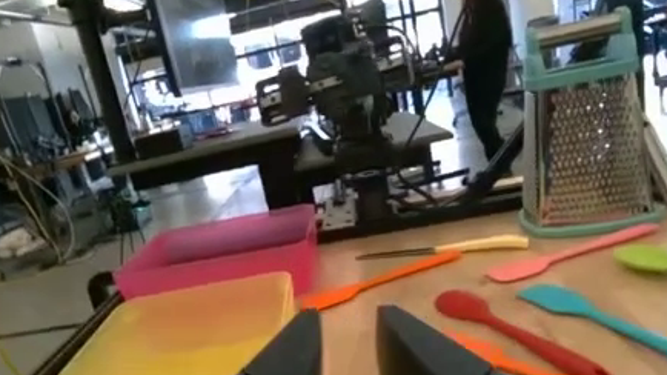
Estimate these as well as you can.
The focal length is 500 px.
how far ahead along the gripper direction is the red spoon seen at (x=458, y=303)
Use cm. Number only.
34.9
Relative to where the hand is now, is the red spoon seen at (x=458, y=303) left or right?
right
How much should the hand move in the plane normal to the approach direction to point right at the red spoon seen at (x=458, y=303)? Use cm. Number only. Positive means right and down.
14.9, 17.6
